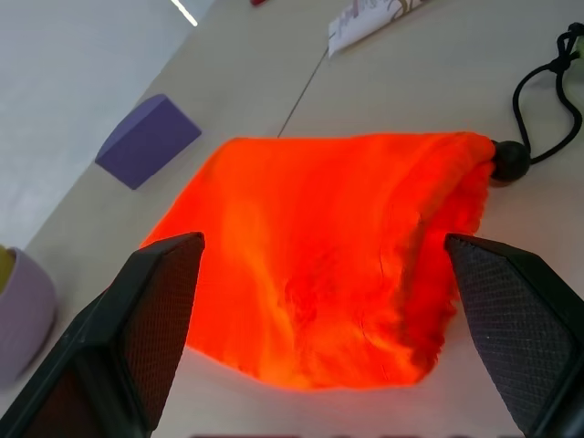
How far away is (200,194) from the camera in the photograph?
0.782ft

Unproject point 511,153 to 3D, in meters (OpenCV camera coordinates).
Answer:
(0.086, -0.026, 0.140)

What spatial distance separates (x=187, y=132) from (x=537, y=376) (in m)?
0.37

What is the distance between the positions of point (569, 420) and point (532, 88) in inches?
6.48

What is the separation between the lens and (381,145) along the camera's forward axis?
0.16 m

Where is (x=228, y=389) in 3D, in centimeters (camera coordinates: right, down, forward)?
(-3.1, 8.3, 17.5)

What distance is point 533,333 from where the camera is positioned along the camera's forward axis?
0.07 metres

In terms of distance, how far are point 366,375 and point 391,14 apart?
27.4 centimetres

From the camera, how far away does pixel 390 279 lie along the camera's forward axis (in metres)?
0.11

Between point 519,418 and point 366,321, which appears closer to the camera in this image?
point 519,418

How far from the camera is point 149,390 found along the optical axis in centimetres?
6.7

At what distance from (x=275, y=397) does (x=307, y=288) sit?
58mm

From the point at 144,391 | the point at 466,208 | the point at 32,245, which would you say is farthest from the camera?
the point at 32,245

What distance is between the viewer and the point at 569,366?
0.06 meters

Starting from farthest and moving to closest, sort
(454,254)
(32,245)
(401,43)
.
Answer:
1. (32,245)
2. (401,43)
3. (454,254)

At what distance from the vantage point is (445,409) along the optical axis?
0.375 ft

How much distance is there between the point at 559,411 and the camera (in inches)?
2.41

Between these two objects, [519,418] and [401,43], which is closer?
[519,418]

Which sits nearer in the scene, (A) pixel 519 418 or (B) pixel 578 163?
(A) pixel 519 418

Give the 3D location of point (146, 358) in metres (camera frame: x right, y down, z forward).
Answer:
(-0.027, 0.026, 0.066)

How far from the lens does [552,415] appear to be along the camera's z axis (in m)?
0.06

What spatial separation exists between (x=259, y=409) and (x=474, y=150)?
140 millimetres

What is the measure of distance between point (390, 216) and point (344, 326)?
0.04 metres
